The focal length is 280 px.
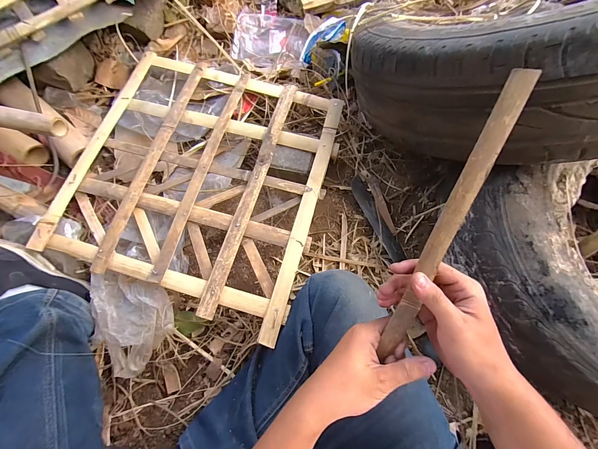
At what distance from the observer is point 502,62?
322 millimetres

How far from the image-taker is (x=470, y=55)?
1.108 feet

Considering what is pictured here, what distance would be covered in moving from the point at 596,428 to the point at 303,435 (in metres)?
0.622

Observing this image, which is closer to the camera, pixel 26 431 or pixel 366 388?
pixel 366 388

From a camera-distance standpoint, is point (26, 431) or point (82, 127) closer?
point (26, 431)

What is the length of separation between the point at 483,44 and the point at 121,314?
2.339 ft

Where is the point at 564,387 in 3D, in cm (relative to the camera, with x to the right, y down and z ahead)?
(37.3, 22.9, 39.2)

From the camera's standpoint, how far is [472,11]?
505mm

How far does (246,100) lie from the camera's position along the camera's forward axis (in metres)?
0.690

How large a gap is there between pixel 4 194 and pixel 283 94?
612 millimetres

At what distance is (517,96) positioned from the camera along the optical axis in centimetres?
20.8

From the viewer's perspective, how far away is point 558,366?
1.228 ft

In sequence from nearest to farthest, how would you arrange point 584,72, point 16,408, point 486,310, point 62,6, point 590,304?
point 486,310
point 584,72
point 590,304
point 16,408
point 62,6

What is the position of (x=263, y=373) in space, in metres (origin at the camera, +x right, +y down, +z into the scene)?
(-0.060, 0.252, 0.471)

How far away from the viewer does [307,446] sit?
0.857 feet

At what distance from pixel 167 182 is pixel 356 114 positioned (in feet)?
1.583

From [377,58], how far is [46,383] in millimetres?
729

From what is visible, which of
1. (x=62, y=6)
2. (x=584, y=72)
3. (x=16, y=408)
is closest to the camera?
(x=584, y=72)

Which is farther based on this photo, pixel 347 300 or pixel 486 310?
pixel 347 300

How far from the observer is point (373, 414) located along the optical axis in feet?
1.213

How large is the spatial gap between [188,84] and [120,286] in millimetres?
486

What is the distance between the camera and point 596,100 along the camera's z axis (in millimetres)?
311

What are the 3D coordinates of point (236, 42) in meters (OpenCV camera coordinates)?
(-0.172, -0.498, 0.762)
